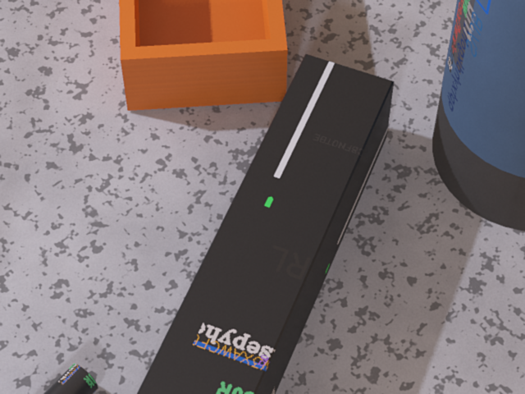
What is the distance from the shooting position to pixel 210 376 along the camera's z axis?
0.503 meters

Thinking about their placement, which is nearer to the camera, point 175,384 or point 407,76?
point 175,384

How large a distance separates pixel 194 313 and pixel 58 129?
0.145 metres

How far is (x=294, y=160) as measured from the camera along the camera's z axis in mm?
558

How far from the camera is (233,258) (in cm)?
53.2

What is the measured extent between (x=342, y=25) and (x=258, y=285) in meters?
0.180

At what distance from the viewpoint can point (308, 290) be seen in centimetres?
54.0

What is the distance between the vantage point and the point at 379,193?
0.600 metres

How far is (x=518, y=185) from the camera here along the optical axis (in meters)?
0.562

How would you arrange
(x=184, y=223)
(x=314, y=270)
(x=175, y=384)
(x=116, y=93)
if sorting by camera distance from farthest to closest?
1. (x=116, y=93)
2. (x=184, y=223)
3. (x=314, y=270)
4. (x=175, y=384)

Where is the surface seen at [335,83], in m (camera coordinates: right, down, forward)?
(0.032, -0.049, 0.580)

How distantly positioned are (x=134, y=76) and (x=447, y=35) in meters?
0.157

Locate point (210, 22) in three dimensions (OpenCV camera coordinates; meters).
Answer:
(-0.025, -0.085, 0.650)

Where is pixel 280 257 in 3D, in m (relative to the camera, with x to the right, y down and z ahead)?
(0.007, 0.024, 0.532)

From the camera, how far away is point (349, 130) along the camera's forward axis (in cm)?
56.6

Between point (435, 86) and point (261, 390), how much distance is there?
19.6 centimetres

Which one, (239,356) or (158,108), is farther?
(158,108)

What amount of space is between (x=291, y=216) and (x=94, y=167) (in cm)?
11.2

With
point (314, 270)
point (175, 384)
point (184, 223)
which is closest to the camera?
point (175, 384)

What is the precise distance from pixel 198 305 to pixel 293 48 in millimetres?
175

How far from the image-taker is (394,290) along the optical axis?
573 millimetres

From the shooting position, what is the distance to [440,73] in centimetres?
63.8

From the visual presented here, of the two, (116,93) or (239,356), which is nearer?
(239,356)
